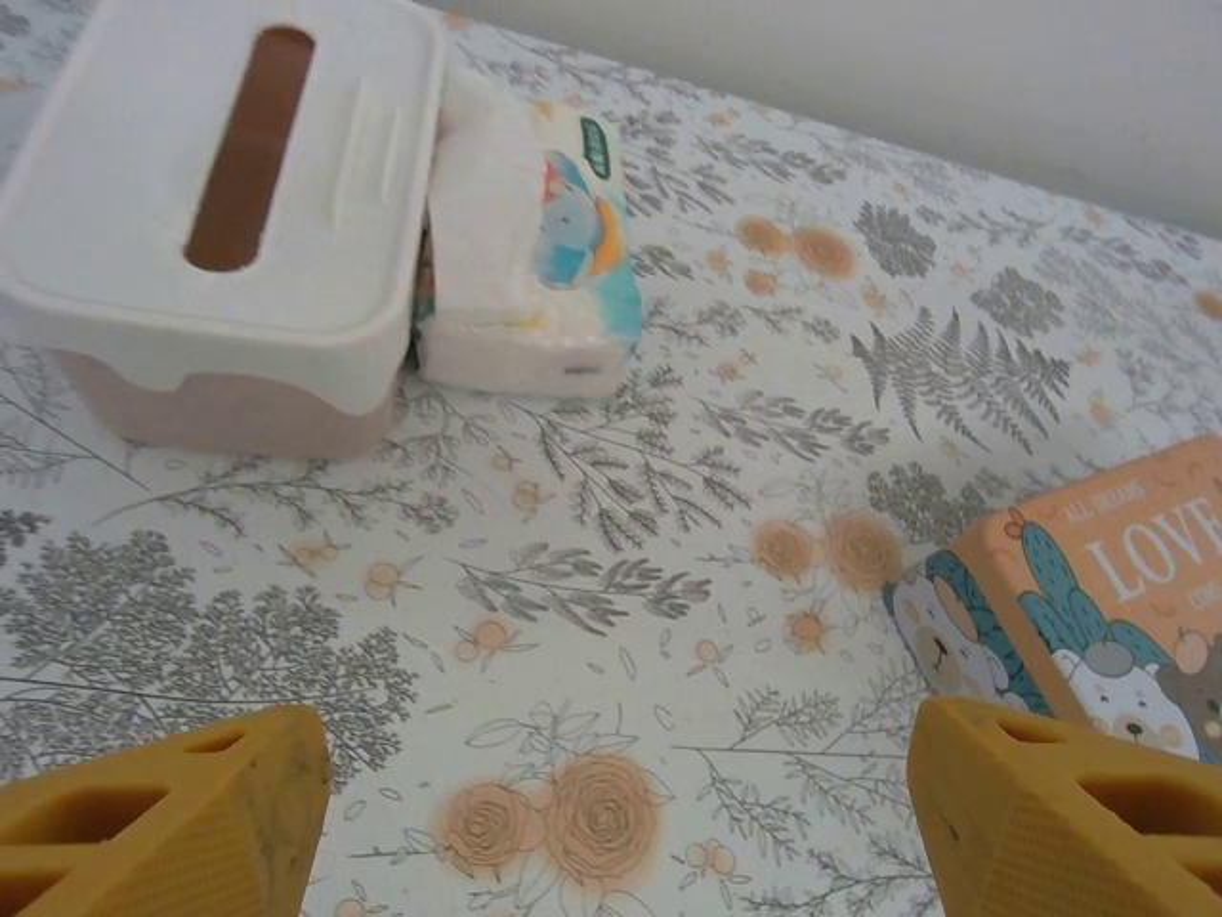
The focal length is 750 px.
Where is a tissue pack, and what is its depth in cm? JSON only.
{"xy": [526, 251], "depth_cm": 30.6}
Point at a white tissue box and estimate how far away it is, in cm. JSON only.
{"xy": [212, 213], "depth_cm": 25.5}
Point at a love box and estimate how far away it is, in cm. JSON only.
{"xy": [1117, 583], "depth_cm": 29.3}
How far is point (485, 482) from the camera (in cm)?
32.4
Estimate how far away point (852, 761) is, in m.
0.307
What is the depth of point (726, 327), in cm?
40.4
